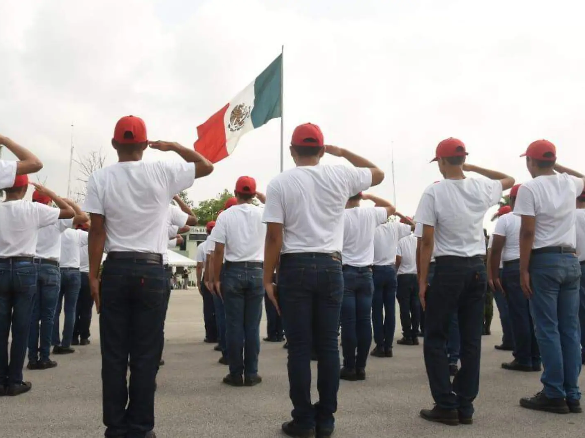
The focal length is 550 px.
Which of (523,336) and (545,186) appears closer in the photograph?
(545,186)

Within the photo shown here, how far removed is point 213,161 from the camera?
11.7m

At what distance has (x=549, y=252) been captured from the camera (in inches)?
196

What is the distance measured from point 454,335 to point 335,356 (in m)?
3.36

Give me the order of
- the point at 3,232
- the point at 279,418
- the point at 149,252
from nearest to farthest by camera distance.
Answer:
1. the point at 149,252
2. the point at 279,418
3. the point at 3,232

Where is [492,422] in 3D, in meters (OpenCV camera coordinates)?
(1.58, 1.62, 4.46)

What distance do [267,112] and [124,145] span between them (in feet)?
28.5

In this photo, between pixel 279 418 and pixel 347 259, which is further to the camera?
pixel 347 259

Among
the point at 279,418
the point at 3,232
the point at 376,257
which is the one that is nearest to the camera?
the point at 279,418

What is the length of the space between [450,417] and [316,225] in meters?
1.86

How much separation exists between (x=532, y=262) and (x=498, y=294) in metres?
3.63

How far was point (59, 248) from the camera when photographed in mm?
6896

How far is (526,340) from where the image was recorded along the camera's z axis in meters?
6.76

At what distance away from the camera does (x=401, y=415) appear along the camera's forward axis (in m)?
4.61

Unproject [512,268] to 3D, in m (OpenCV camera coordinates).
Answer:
(2.79, 0.63, 7.15)

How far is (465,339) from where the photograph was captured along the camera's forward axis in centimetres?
453

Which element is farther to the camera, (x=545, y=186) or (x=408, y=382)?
(x=408, y=382)

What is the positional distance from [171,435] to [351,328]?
2596mm

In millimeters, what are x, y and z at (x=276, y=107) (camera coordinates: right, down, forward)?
(-376, -2496, 12252)

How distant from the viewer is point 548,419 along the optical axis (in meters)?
4.55

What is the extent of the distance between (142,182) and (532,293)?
3531 mm

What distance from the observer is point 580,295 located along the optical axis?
7.07m

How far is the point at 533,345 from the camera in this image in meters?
6.89
